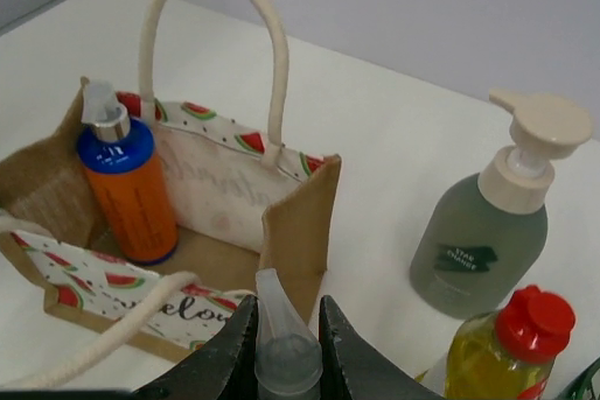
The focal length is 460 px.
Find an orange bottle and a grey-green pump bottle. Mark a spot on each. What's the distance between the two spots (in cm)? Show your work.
Orange bottle: pixel (117, 151), depth ≈ 33.2 cm
Grey-green pump bottle: pixel (485, 234), depth ≈ 33.3 cm
Offset in the image plane ≈ 27.5 cm
Depth offset = 33.3 - 33.2 = 0.1 cm
Straight-line distance = √(offset in the image plane² + depth offset²) = √(27.5² + 0.1²) = 27.5 cm
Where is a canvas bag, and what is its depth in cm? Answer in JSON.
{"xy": [251, 197], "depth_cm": 39.1}
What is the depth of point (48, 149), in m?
0.318
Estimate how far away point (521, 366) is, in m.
0.210
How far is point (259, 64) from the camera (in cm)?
64.5
